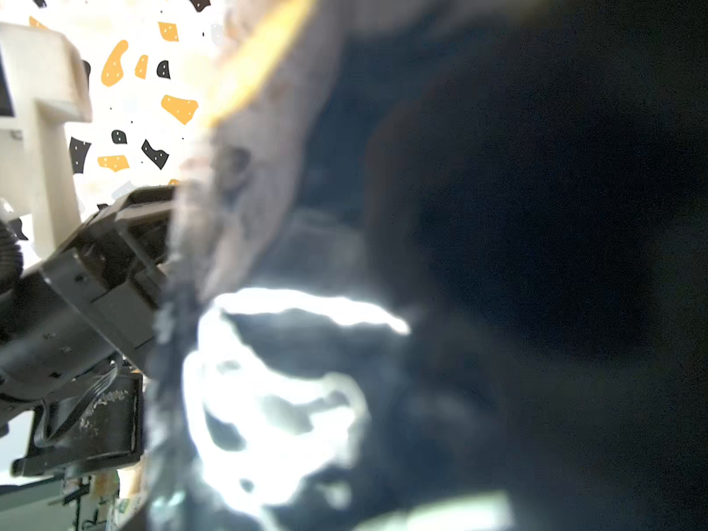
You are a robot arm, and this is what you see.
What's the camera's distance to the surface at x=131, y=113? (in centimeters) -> Its depth is about 43.5 centimeters.
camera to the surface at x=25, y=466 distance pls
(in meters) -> That's 0.224 meters.
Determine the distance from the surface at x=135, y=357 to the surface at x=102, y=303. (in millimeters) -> 27 millimeters
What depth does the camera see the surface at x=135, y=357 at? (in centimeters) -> Approximately 12.4 centimeters.
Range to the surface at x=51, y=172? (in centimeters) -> Maybe 11.3 centimeters.
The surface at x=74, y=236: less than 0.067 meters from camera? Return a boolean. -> False
